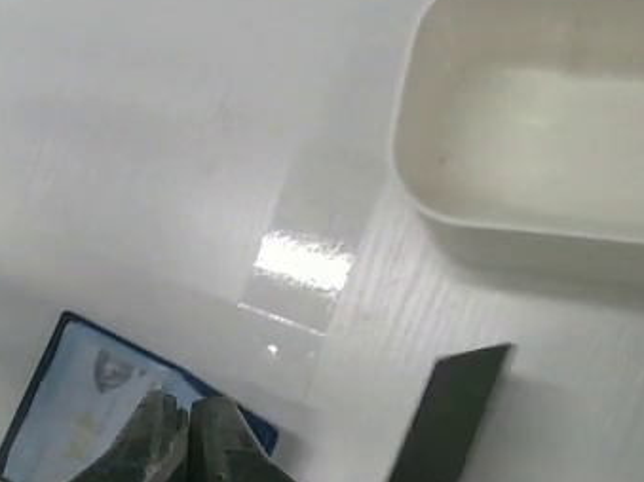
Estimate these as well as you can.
| depth of the point at x=175, y=35 | 42.6 centimetres. |
| sensor-to-point at x=192, y=186 distance | 40.2 centimetres. |
| camera depth of the point at x=508, y=101 | 37.0 centimetres. |
| camera-to-point at x=314, y=291 distance | 37.4 centimetres. |
| camera depth of the point at x=35, y=44 | 44.9 centimetres. |
